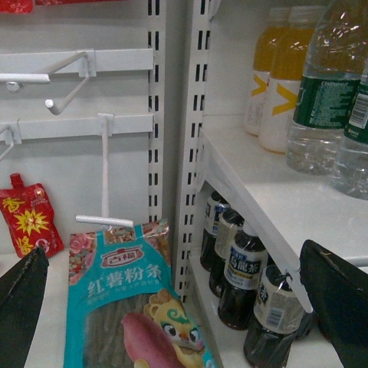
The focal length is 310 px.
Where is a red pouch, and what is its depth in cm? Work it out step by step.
Position in the image: (28, 216)
Edge pixels: (8, 224), (52, 207)
Apparent size = √((52 − 8)² + (224 − 207)²) = 47 px
Actual size ≈ 8.6 cm
Distance from the camera = focal length × actual size / apparent size = 310 × 8.6 / 47 = 56.7 cm
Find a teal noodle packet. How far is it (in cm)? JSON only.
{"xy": [121, 307], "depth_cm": 44.6}
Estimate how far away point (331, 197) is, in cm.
34.0
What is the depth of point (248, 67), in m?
0.502
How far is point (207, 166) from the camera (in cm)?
51.5
